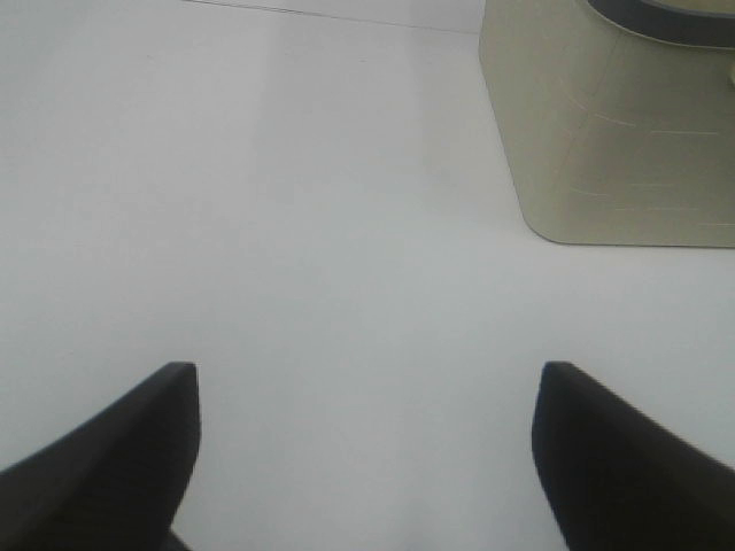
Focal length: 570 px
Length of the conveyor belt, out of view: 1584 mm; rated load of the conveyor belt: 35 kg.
What's the range from the camera to pixel (585, 237) in cm? Depth: 45.8cm.
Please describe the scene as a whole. A plain, pale grey surface fills most of the view. A beige container with a dark band near its rim stands at the upper right, partly cut off by the edge of the photograph. Two dark gripper fingers extend into view from the lower left and lower right corners.
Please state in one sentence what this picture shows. The picture shows two dark gripper fingers over a largely empty pale surface, with part of a beige container at the upper right.
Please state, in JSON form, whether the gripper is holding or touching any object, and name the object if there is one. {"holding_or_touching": false, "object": null}
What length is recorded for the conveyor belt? 1584 mm
